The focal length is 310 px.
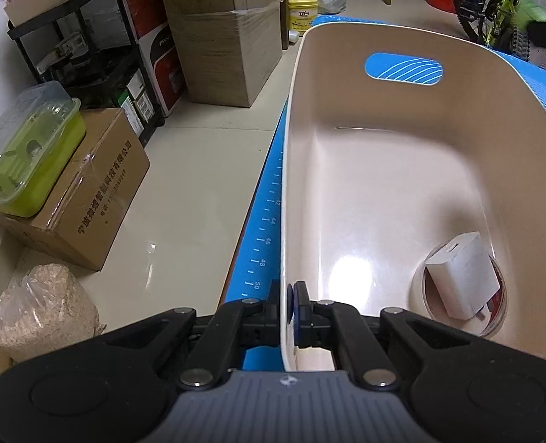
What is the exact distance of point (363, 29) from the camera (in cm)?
23.5

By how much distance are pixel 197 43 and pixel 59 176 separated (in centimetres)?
58.3

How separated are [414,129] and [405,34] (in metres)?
0.110

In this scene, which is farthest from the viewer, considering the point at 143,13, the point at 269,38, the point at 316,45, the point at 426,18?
the point at 426,18

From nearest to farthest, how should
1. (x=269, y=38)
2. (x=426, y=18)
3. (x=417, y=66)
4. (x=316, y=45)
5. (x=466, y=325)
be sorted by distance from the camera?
(x=466, y=325) < (x=316, y=45) < (x=417, y=66) < (x=269, y=38) < (x=426, y=18)

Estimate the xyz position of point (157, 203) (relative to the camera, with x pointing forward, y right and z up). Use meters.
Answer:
(0.872, -0.339, 0.051)

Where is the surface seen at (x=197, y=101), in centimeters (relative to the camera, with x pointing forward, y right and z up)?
(109.4, -28.9, 45.1)

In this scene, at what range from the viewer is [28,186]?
0.539m

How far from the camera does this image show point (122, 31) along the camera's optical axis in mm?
730

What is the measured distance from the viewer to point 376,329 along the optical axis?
3.52 inches

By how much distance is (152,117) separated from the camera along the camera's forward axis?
3.273 ft

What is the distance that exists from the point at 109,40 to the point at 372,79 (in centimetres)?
90.1

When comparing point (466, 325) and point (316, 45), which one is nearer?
point (466, 325)

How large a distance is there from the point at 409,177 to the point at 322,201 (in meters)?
0.094

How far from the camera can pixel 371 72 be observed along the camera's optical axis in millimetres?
384

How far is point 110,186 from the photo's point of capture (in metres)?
0.761

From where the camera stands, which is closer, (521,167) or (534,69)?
(521,167)

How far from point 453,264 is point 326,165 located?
15.6 cm

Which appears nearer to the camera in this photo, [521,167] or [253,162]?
[521,167]

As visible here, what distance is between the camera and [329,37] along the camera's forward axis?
24.0 cm

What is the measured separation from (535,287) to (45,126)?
0.932m

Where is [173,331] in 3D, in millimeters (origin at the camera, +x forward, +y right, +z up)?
(78, -27, -30)

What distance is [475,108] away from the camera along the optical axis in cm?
25.8
